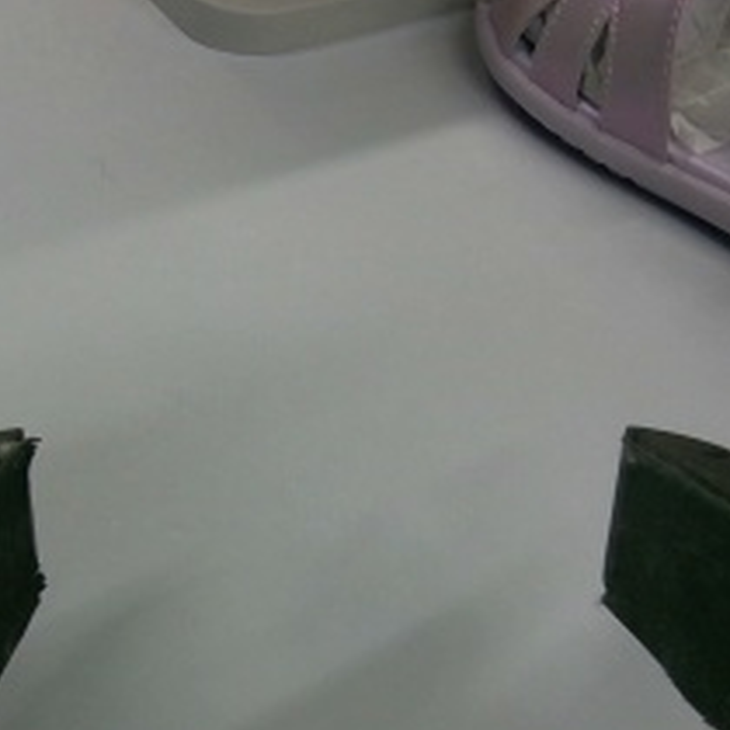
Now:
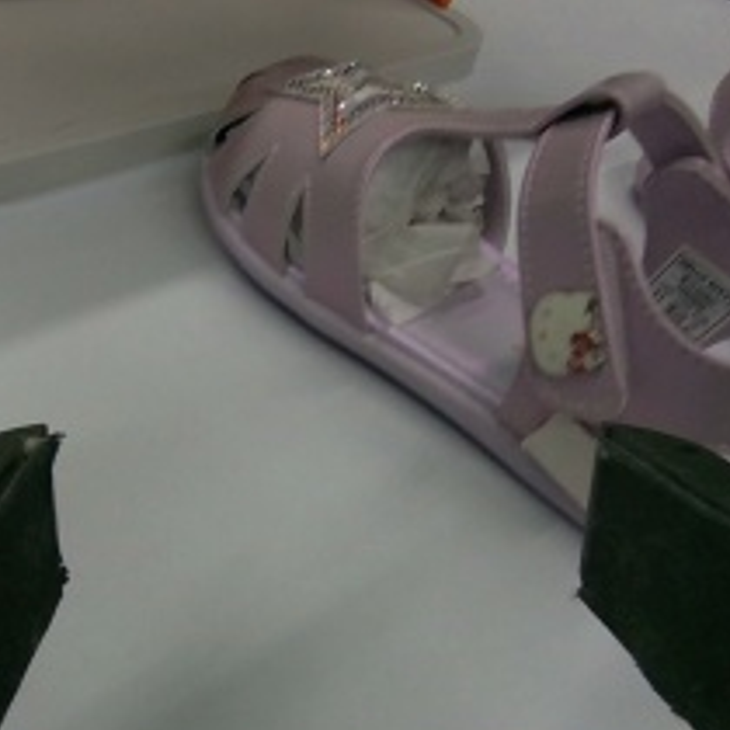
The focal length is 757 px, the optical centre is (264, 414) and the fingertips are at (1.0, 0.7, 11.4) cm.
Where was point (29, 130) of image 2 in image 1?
out of view
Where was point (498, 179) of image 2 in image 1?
out of view
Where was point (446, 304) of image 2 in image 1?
out of view
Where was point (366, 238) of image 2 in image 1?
[678, 60]
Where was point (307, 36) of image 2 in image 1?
out of view
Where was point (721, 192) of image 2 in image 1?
out of view
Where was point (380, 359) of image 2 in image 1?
[677, 191]
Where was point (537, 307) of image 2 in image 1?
out of view
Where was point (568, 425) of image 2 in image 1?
out of view
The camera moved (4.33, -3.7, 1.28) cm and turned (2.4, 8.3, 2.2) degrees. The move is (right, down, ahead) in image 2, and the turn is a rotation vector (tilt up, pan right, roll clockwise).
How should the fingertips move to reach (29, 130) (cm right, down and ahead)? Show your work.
In image 1: out of view, so can't triangulate
Estimated depth ≈ 21.9 cm
Right of the camera = (x - centre x) * depth / focal length = (29 - 264) * 21.9 / 757 = -6.8 cm
Down from the camera = (y - centre y) * depth / focal length = (130 - 414) * 21.9 / 757 = -8.2 cm
Offset = (right, down, depth) - fingertips = (-6.8, -8.2, 21.9) - (1.0, 0.7, 11.4) = (-7.8, -8.9, 10.5) cm
Between the fingers? no
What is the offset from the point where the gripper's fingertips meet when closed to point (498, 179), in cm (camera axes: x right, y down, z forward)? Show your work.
In image 1: out of view, so can't triangulate
Estimated depth ≈ 20.2 cm
Right of the camera = (x - centre x) * depth / focal length = (498 - 264) * 20.2 / 757 = 6.2 cm
Down from the camera = (y - centre y) * depth / focal length = (179 - 414) * 20.2 / 757 = -6.3 cm
Offset = (right, down, depth) - fingertips = (6.2, -6.3, 20.2) - (1.0, 0.7, 11.4) = (5.2, -7.0, 8.8) cm
Between the fingers? no
